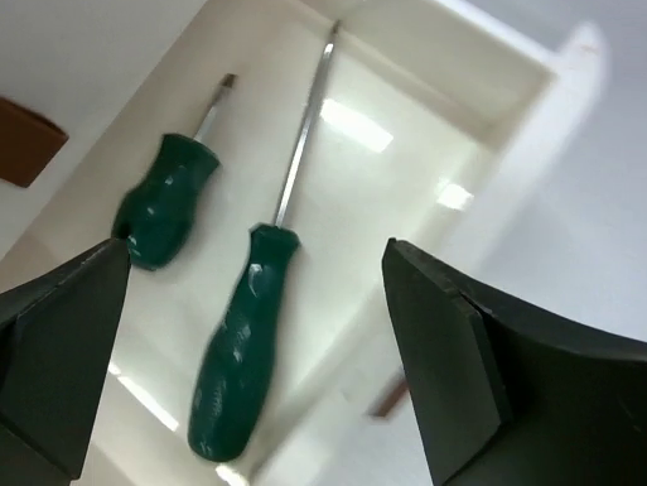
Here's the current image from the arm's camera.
Q: Would pushing the short screwdriver at 163,202 toward the gripper mean moving it rightward in the camera's view?
1. yes 2. no
A: 1.
Q: Suppose the right side of the image were blacked out. Would the part of the open white drawer at 484,107 be hidden?
1. no 2. yes
A: 2.
Q: If you crop this photo from the bottom edge upward, is the short screwdriver at 163,202 the last of the two to be cut away, compared with the long screwdriver at 238,354?
1. yes 2. no
A: 1.
